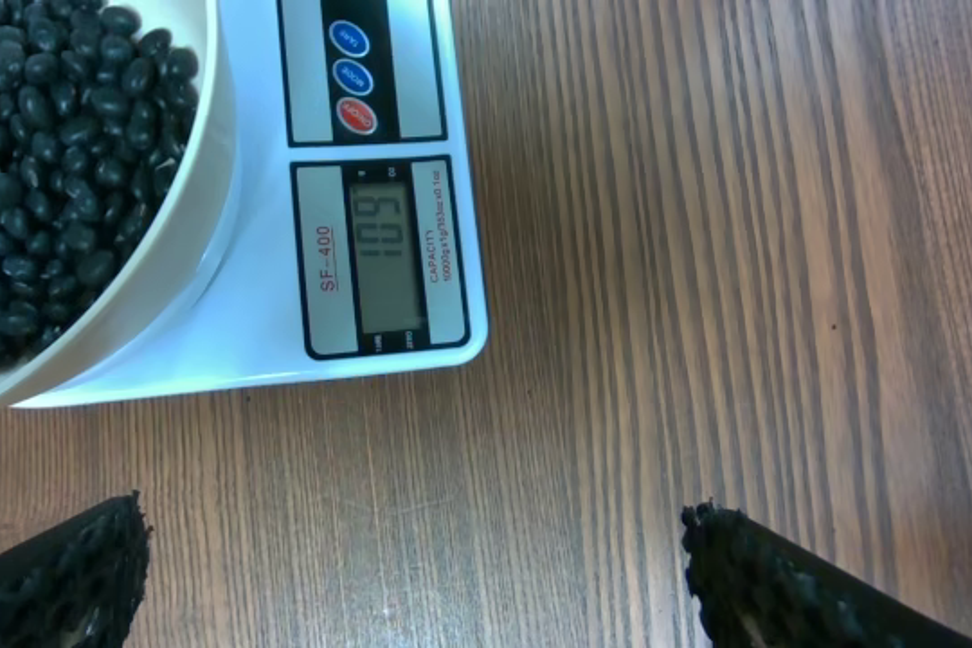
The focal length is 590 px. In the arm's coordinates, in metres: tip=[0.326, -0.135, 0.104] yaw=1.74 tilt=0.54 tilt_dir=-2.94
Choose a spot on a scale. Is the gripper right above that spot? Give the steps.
Scale: pixel (335, 294)
Going straight down, the gripper lands at: (434, 443)
Gap right in the picture ≈ -0.034 m
Gap up in the picture ≈ 0.052 m
Picture right, in the arm's axes = (cos(yaw), sin(yaw)) = (cos(1.74), sin(1.74)) = (-0.168, 0.986)
Picture up, in the arm's axes = (-sin(yaw), cos(yaw)) = (-0.986, -0.168)
Move = gap right * picture right + gap up * picture up = -0.034 * (-0.168, 0.986) + 0.052 * (-0.986, -0.168) = (-0.046, -0.042) m
Goal = tip + move = (0.326, -0.135) + (-0.046, -0.042) = (0.280, -0.177) m
Distance to move = sqrt((-0.046)^2 + (-0.042)^2) = 0.062 m
Lined up (within 0.02 m)? 0.062 >= 0.02, so no
